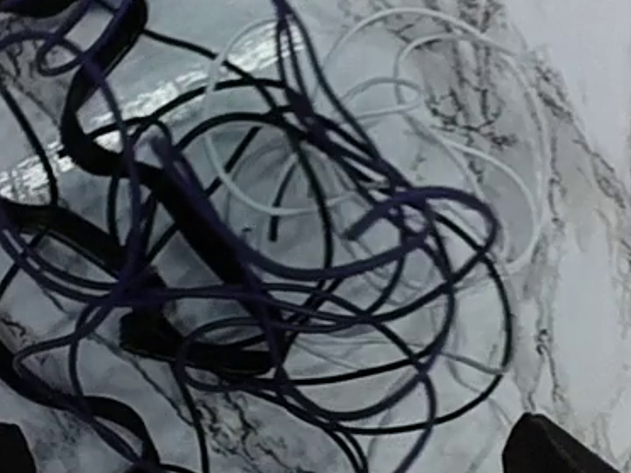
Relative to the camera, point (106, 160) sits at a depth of 143 mm.
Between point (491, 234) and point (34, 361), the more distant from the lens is point (491, 234).
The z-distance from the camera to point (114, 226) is 144 mm.
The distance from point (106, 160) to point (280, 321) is 62 mm.
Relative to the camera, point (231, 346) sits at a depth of 154 mm.
